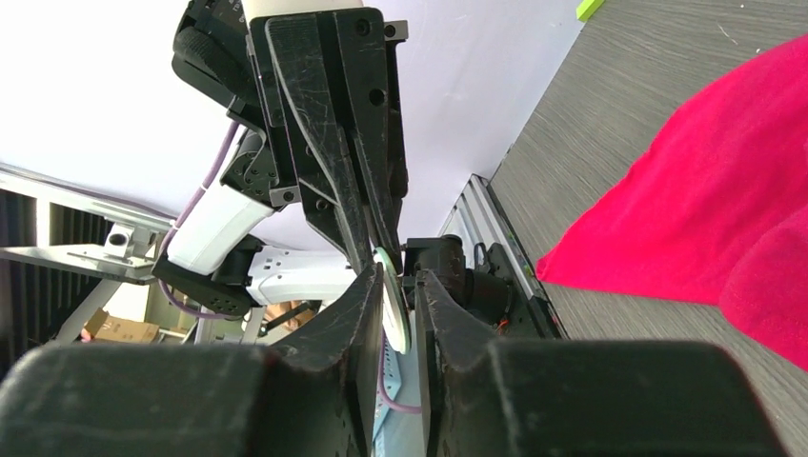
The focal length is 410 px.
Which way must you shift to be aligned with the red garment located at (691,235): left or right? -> Right, no doubt.
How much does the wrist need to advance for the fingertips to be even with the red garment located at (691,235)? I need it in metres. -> About 0.112 metres, forward only.
